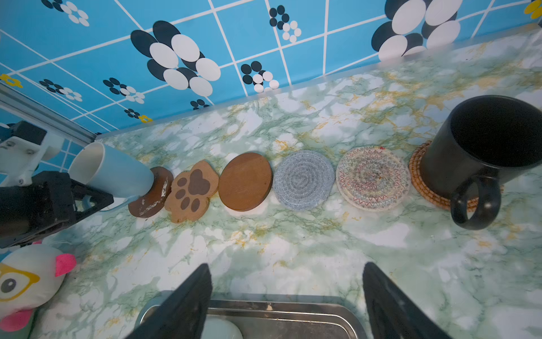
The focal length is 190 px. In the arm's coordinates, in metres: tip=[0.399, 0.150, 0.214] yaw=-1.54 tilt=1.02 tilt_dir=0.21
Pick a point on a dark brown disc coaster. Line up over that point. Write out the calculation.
Dark brown disc coaster: pixel (152, 193)
Where the gripper would land: (321, 281)
Offset right in the picture ≈ -0.352 m
Offset up in the picture ≈ 0.154 m
Picture right, in the arm's axes = (cos(yaw), sin(yaw)) = (cos(-1.54), sin(-1.54)) = (0.031, -1.000)
Picture up, in the arm's axes = (-sin(yaw), cos(yaw)) = (1.000, 0.031)
Move = offset right × picture right + offset up × picture up = -0.352 × (0.031, -1.000) + 0.154 × (1.000, 0.031) = (0.143, 0.357) m
Goal = tip + move = (0.399, 0.150) + (0.143, 0.357) = (0.542, 0.507) m
Distance to move = √(0.143² + 0.357²) = 0.385 m
Already lined up (within 0.02 m)? 0.385 ≥ 0.02, so no
